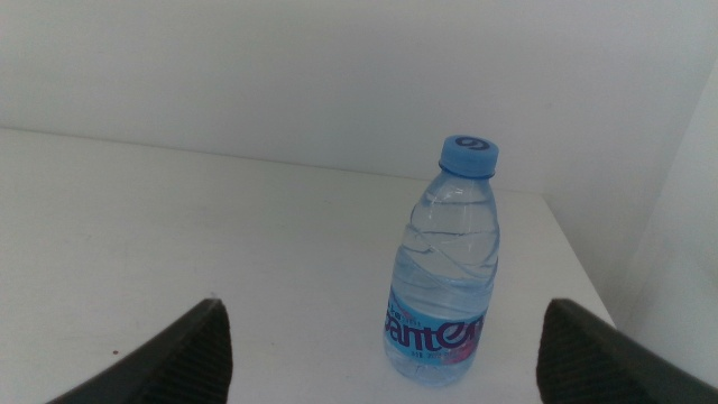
Q1. How far must the jaws travel forward to reach the level of the round blue cap (centimeters)? Just the number.
A1. 17.0

Q2. How close are the fingertips to the bottle, distance-wise (centimeters)? Just the number.
A2. 18.8

Q3. aim check on the round blue cap, tolerance 2.6 cm
True or false?
A3. false

